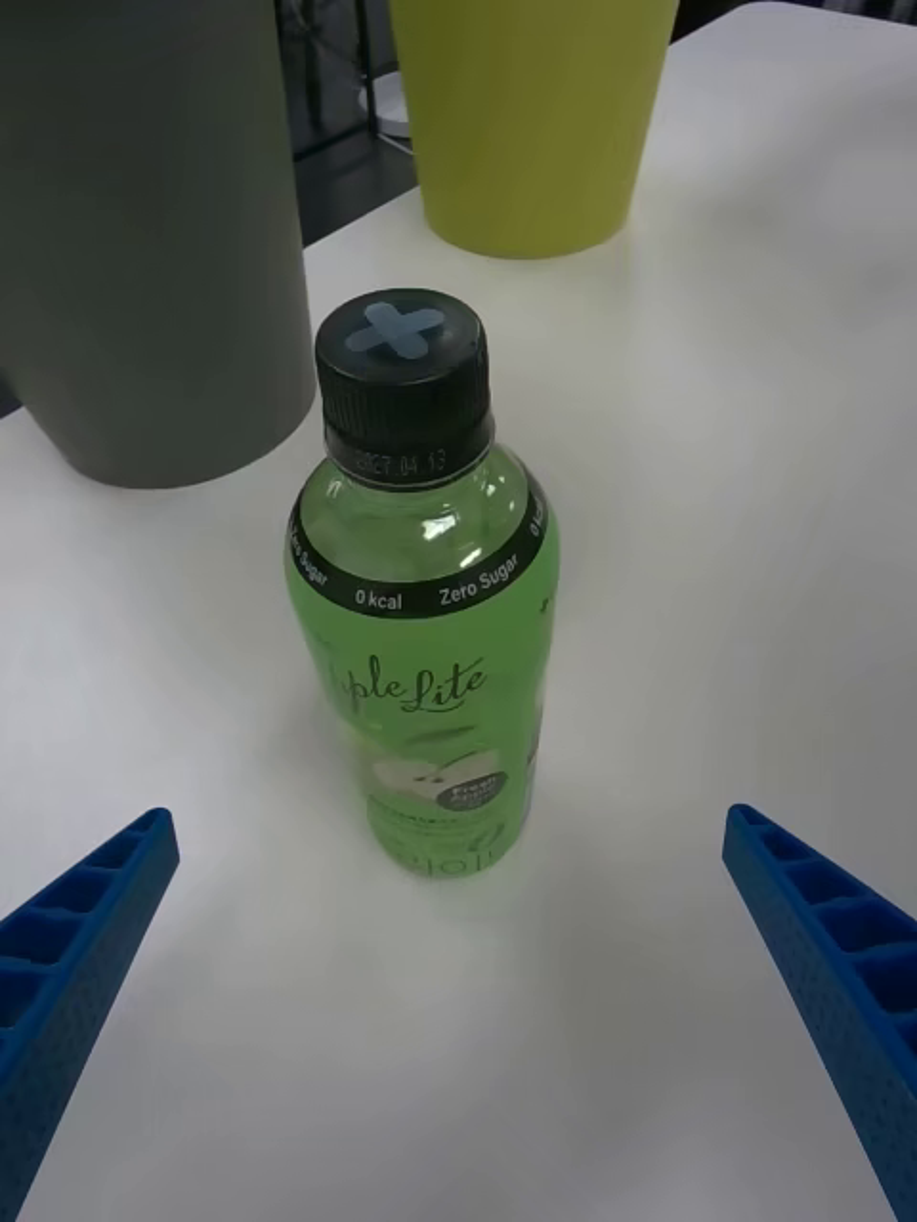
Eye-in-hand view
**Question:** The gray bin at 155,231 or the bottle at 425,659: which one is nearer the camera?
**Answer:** The bottle.

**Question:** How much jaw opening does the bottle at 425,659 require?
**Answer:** Around 5.9 centimetres.

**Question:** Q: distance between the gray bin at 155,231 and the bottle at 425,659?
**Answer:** Around 24.7 centimetres.

